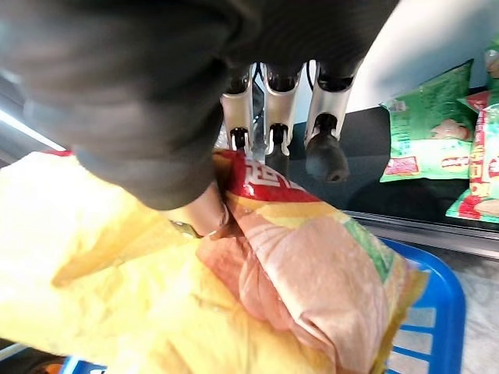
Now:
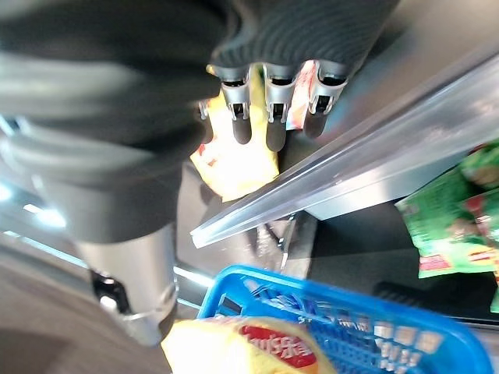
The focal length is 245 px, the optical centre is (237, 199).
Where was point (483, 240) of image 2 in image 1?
[473, 140]
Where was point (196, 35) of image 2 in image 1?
on the gripper
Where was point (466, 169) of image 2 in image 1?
[488, 57]
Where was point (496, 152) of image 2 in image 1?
out of view
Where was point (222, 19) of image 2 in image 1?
on the gripper
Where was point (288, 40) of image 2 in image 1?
on the gripper
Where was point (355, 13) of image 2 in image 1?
on the gripper
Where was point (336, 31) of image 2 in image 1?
on the gripper
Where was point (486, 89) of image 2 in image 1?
out of view
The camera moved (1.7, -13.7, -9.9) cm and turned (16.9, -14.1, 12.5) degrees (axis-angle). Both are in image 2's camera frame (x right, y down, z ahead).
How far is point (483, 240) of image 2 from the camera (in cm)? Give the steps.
Same point in image 1: (473, 140)
Lens distortion: small
Corrected for the turn = (473, 140) rotated by (-16.9, 14.1, -12.5) degrees = (584, 137)
Shift in y = 137 − 240 = -103 px
Pixels from centre = 137 − 199 = -62 px
Depth = (focal length × move down − pixels from centre × move ahead) ÷ shift = (245 × (-13.7) − (-62) × (-9.9)) ÷ (-103) = (-3356.5 − 613.8) ÷ (-103) = -3970.3 ÷ (-103) = 38.5 cm
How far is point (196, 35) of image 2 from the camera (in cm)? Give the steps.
Same point in image 1: it moves with the camera, so can't triangulate
Depth by eye ≈ 4.8 cm
